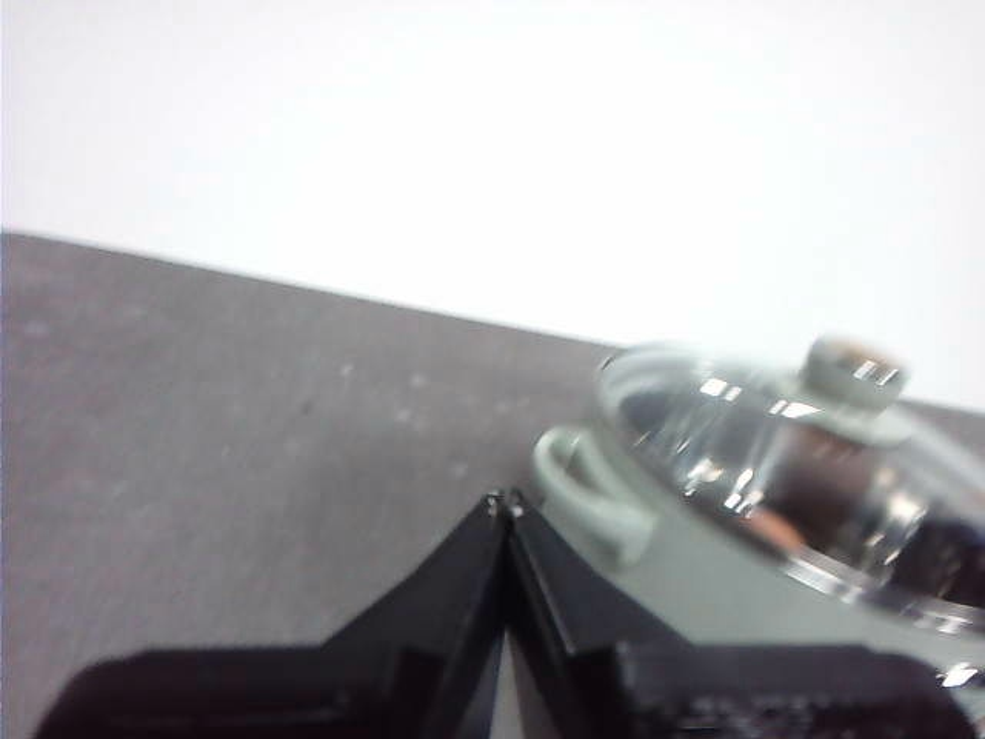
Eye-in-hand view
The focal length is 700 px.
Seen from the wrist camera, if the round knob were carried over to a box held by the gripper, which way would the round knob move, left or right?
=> left
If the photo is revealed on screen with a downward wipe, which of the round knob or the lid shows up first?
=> the round knob
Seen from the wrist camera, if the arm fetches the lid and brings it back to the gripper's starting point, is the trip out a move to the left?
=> no
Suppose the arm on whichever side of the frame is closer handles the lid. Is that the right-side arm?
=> yes
